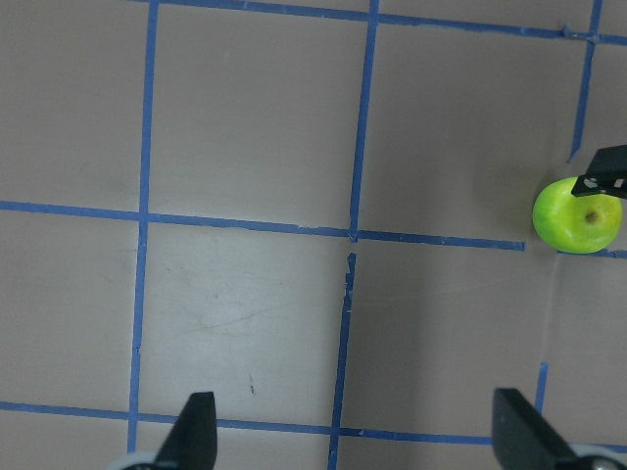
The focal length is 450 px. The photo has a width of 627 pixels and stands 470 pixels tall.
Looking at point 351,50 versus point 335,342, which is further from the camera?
point 335,342

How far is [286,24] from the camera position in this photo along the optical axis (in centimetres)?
49.7

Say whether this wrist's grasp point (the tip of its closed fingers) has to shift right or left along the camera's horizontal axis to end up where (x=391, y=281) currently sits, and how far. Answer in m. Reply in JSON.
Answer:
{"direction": "right", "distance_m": 0.075}

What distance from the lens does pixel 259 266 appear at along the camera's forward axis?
0.52 meters

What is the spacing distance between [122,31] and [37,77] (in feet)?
0.35

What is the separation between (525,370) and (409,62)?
0.38 meters

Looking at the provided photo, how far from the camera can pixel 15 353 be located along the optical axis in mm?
530

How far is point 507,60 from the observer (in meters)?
0.50

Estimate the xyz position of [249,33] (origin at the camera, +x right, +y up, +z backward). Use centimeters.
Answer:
(-7.3, 22.2, -49.7)

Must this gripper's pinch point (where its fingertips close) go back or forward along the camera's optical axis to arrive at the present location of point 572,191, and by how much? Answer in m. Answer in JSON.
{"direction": "forward", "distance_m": 0.262}

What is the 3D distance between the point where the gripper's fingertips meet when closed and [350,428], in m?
0.42

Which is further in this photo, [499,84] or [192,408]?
[499,84]

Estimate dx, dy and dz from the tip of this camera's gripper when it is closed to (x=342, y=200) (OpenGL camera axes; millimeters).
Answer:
(17, 99, -356)

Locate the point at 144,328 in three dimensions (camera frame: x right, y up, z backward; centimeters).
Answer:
(-20.0, -10.7, -52.9)

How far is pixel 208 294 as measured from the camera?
52.5 centimetres

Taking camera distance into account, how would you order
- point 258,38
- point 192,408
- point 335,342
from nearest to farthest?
1. point 192,408
2. point 258,38
3. point 335,342

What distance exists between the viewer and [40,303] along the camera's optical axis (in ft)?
1.72

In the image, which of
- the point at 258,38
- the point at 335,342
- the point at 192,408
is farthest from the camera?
the point at 335,342

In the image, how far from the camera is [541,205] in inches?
19.01

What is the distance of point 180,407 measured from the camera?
1.767 feet

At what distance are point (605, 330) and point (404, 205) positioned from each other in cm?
28.3

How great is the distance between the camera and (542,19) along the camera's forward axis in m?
0.50

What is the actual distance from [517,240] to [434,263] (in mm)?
99

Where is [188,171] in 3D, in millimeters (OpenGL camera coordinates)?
(-144, 73, -512)

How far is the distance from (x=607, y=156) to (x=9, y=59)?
60.6cm

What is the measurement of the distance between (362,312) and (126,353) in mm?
280

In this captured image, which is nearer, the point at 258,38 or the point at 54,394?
the point at 258,38
